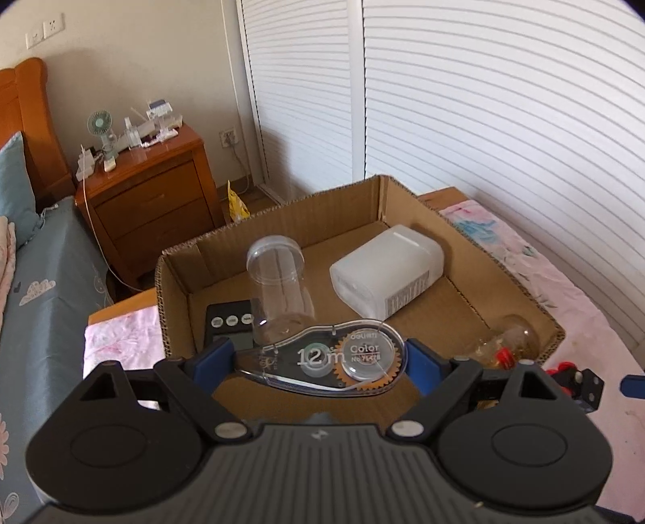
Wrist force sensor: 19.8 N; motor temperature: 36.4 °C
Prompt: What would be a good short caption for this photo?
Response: A gripper hovers in front of an open cardboard box of assorted items in a bedroom.

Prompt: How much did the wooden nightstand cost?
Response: Can't tell from a photo.

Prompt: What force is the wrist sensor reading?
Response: The wrist force sensor reads 19.8 N.

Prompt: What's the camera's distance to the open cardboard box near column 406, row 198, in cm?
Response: 29.2 centimeters.

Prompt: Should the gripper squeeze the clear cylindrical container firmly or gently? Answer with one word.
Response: Gently

